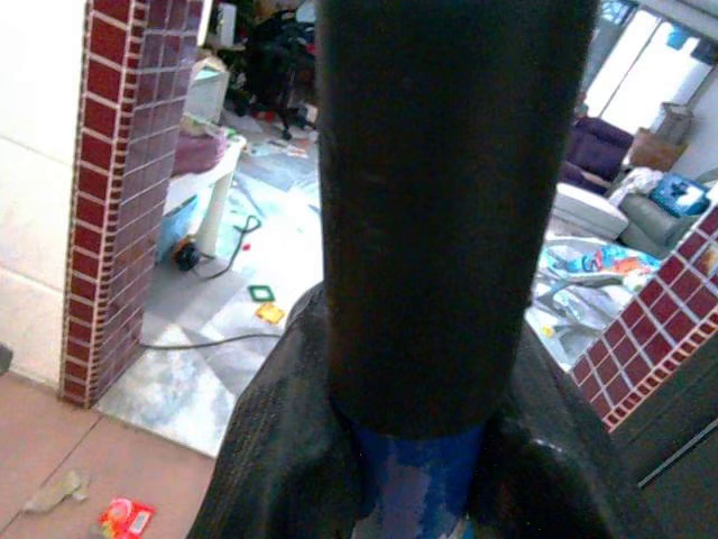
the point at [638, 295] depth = 32.5 in
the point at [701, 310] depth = 26.3 in
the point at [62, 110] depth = 23.8 in
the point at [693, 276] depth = 28.1 in
